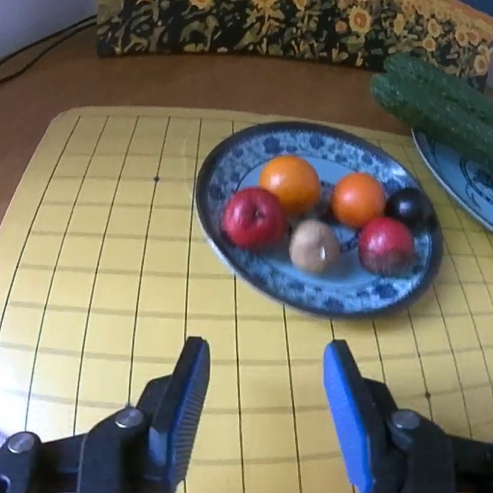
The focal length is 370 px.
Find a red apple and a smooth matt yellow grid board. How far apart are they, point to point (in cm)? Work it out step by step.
Red apple: at (254, 219), depth ≈ 16.7 cm
Smooth matt yellow grid board: at (103, 270), depth ≈ 17.3 cm
Difference in the image plane ≈ 8.0 cm
Depth difference = 17.3 − 16.7 = 0.6 cm
Distance = √(difference in the image plane² + depth difference²) = √(8.0² + 0.6²) = 8.0 cm
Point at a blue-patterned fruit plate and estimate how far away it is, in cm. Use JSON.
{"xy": [344, 292], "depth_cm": 18.3}
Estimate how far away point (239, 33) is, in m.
0.324
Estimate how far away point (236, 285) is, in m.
0.182
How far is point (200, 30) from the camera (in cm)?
31.4
